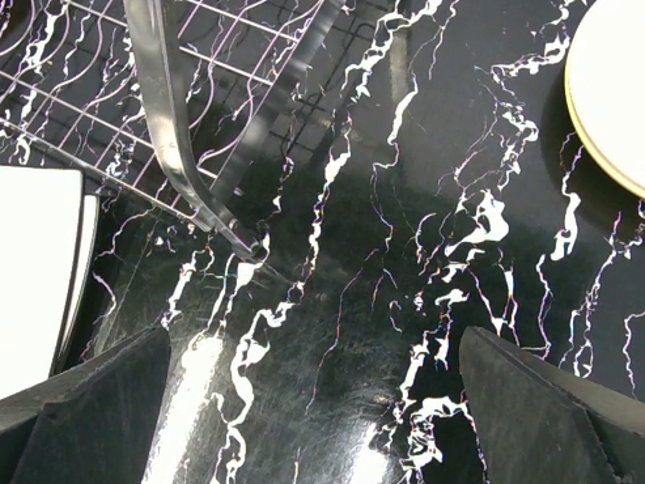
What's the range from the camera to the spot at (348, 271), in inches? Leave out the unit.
15.2
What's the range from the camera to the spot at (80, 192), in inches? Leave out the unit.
16.0
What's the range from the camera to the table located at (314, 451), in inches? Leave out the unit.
13.9
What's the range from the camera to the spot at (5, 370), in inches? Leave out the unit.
14.9
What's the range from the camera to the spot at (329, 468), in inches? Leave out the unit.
13.7
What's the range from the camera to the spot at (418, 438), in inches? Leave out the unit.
13.5
